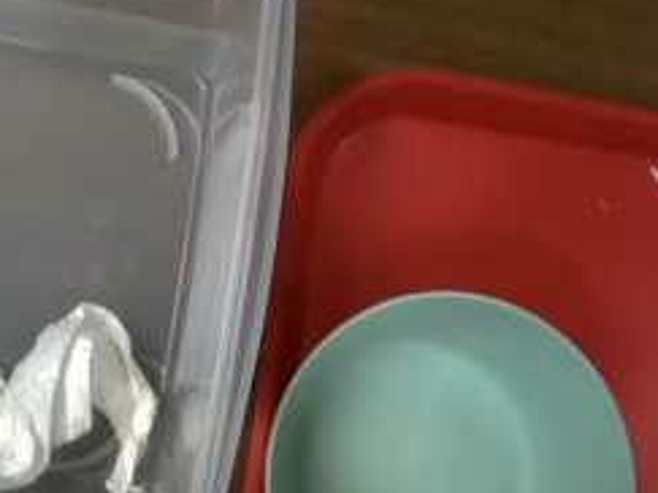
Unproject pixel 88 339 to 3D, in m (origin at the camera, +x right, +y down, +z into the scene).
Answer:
(-0.076, 0.029, 0.267)

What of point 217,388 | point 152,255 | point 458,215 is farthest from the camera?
point 458,215

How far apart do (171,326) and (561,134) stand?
17.1 centimetres

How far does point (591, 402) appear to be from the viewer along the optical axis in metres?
0.304

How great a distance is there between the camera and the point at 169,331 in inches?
12.34

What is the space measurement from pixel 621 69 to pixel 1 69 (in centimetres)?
24.6

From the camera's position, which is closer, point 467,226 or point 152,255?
point 152,255

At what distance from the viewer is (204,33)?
323mm

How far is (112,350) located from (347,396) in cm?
9.1

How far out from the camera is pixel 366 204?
34.3 cm

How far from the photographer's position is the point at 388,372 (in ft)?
1.070

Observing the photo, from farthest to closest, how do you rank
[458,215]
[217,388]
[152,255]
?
[458,215] → [152,255] → [217,388]

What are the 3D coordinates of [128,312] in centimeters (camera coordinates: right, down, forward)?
(-7.3, 2.4, 31.2)

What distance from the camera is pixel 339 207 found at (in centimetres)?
34.0

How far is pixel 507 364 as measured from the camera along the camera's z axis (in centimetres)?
32.0

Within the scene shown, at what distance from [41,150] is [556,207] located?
0.199m

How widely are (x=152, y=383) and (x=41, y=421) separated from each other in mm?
61

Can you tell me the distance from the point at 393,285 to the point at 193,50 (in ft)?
0.379

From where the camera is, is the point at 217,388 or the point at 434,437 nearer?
the point at 217,388

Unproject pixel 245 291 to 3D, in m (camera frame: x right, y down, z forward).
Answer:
(-0.022, 0.012, 0.224)

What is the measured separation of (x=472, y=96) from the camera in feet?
1.156

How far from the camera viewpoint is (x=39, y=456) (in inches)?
9.83

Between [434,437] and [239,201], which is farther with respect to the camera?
[434,437]
